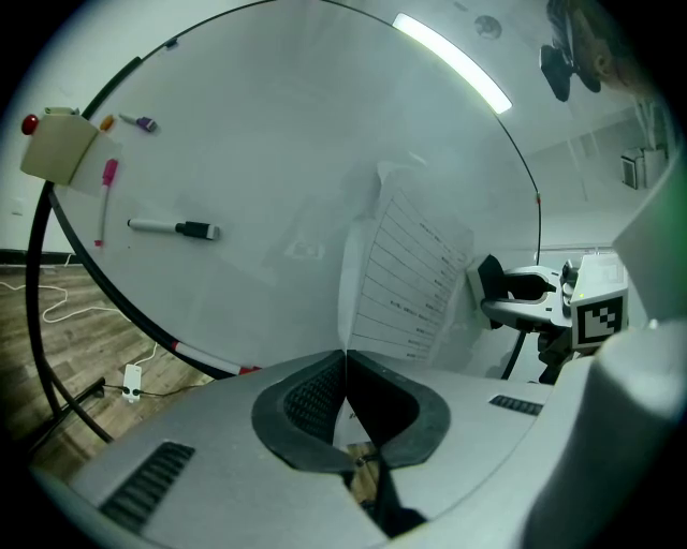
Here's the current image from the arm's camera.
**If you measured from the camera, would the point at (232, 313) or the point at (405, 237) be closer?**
point at (232, 313)

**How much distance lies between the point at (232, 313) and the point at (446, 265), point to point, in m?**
0.246

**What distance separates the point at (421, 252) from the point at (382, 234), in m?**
0.055

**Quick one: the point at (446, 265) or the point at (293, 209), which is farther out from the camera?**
point at (446, 265)

